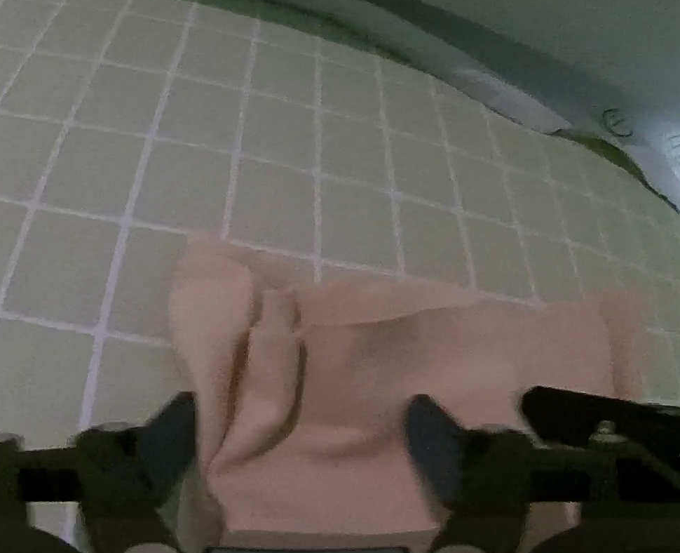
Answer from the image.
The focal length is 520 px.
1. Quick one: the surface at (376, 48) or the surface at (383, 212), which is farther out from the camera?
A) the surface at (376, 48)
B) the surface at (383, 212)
A
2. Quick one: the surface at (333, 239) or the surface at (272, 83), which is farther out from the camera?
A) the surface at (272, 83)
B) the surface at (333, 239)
A
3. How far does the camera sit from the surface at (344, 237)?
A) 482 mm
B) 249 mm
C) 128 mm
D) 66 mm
B
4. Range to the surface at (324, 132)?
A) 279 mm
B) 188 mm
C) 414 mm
A
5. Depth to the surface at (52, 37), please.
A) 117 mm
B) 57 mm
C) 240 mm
C
